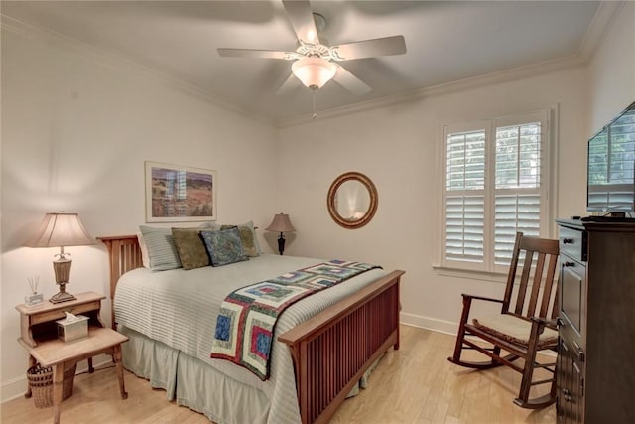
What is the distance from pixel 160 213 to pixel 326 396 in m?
2.35

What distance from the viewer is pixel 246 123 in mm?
4070

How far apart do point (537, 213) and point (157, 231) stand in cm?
350

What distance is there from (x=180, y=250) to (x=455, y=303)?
283 centimetres

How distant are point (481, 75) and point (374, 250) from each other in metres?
2.18

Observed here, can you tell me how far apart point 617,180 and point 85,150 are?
353 cm

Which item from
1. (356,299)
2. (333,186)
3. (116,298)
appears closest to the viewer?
(356,299)

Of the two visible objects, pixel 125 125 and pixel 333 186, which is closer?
pixel 125 125

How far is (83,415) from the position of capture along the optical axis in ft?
6.47

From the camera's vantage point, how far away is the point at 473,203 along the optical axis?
10.1 feet

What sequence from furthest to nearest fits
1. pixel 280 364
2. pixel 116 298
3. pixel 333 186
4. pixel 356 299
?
pixel 333 186, pixel 116 298, pixel 356 299, pixel 280 364

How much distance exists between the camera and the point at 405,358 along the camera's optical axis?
2.70 meters

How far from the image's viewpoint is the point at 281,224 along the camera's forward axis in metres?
4.19

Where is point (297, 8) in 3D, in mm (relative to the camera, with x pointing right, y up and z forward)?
(-109, 1090, 1617)

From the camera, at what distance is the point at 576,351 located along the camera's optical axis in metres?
1.32

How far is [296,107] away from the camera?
3.95 meters

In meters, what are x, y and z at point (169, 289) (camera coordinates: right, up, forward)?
(-1.07, -0.56, 2.18)

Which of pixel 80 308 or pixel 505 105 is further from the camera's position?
pixel 505 105

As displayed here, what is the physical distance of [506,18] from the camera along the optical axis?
2.09 m

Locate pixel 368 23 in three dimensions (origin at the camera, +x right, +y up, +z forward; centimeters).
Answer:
(36, 133, 213)

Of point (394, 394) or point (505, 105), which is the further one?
point (505, 105)

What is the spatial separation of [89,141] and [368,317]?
2.74 meters

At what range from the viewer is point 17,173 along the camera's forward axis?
2.17 metres
